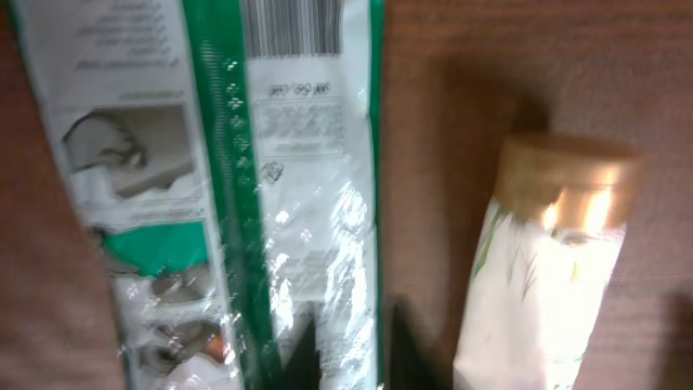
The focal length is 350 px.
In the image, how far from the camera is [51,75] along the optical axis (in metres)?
0.139

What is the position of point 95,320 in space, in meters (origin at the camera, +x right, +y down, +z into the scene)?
(-0.133, 0.065, 0.183)

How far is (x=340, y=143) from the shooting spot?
148mm

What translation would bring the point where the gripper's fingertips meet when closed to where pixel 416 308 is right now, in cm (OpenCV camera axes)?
(3.8, 2.7, 9.5)

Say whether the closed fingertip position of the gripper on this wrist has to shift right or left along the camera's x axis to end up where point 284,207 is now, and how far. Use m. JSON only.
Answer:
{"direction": "left", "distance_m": 0.027}

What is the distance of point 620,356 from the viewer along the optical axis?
0.207 m

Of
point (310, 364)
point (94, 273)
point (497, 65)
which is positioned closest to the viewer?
point (310, 364)

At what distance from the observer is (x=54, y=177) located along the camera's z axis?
0.159 m

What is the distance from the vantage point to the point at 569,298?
14.8cm

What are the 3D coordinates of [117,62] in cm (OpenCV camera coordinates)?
(-9.2, -5.3, 13.8)

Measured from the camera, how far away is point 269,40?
0.440ft

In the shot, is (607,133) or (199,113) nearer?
(199,113)

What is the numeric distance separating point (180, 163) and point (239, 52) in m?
0.052

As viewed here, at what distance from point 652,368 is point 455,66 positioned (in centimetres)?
22.0

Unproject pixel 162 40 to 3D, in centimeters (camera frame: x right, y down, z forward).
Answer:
(-7.2, -6.1, 13.6)

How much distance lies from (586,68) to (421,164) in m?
0.083

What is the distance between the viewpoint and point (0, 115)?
150 millimetres

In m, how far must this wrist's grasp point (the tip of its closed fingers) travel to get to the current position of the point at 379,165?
0.085

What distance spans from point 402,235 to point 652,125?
0.423ft

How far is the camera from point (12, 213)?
0.163 meters

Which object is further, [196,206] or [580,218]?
[196,206]

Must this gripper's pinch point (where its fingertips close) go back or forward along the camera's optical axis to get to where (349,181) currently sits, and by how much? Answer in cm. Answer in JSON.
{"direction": "forward", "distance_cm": 6.1}

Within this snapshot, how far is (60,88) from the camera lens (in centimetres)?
14.0

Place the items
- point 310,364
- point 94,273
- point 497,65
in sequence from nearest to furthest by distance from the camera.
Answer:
point 310,364 < point 497,65 < point 94,273

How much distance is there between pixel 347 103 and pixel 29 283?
182mm

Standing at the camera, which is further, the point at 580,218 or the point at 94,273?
the point at 94,273

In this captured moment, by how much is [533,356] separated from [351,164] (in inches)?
4.72
